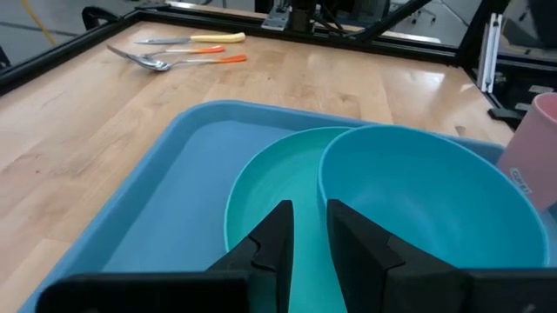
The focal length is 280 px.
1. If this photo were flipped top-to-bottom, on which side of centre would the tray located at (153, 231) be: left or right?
left
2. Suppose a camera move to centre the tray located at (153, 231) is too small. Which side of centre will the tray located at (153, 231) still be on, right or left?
left
